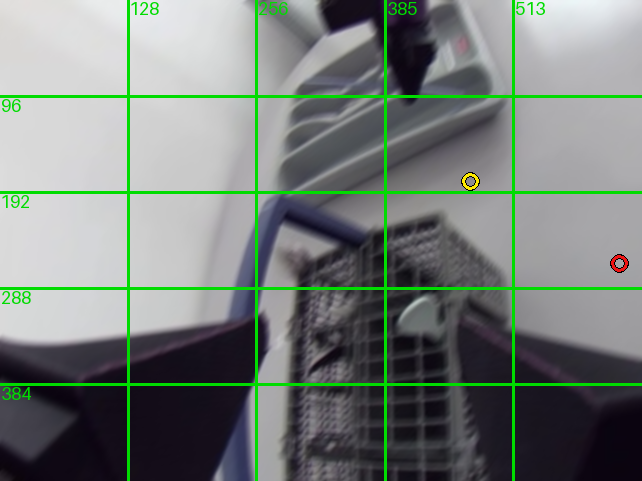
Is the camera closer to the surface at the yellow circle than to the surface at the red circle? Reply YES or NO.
NO
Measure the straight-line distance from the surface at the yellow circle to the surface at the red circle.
0.186 metres
